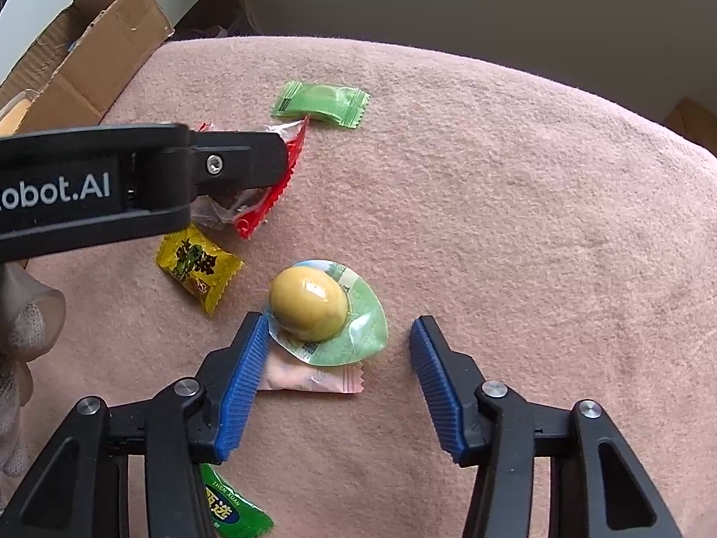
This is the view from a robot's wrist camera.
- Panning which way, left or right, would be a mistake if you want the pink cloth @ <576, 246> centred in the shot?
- Left.
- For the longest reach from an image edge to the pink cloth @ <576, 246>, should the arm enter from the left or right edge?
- Left.
